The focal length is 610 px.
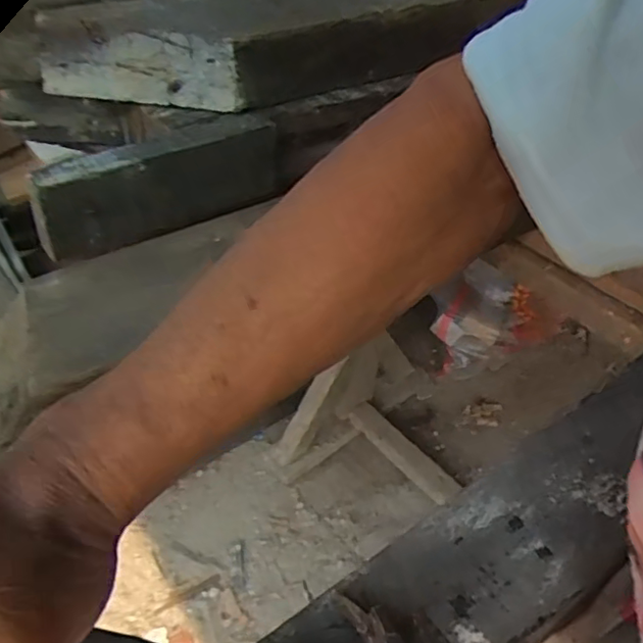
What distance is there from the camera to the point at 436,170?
25.1 centimetres

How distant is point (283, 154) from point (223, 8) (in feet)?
0.592

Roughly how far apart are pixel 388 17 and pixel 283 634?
65.1cm

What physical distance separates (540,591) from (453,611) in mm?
49

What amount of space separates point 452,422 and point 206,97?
3.706 ft

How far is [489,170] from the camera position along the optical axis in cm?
27.0

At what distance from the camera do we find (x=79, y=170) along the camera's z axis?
551mm

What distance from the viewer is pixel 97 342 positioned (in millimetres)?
521

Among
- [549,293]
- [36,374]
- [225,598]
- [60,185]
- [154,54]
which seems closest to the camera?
[36,374]

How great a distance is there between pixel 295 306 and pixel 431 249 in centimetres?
7.1

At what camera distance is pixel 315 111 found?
2.261 feet

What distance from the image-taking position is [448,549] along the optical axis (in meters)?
0.334

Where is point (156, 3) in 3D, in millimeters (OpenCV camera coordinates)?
(-178, -343, 658)

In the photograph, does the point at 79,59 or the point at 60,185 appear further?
the point at 79,59

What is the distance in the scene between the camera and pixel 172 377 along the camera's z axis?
0.223 meters

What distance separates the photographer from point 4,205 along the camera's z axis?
1352 mm

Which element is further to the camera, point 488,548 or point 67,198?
point 67,198

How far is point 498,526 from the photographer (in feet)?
1.136

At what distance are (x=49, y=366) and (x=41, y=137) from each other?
401mm

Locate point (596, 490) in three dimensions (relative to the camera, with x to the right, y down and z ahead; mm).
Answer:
(164, 101, 364)

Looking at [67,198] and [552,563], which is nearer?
[552,563]

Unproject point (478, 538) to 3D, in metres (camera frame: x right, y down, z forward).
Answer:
(0.087, 0.120, 0.339)

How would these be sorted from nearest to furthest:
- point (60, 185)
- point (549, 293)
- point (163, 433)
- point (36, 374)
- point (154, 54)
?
point (163, 433)
point (36, 374)
point (60, 185)
point (154, 54)
point (549, 293)
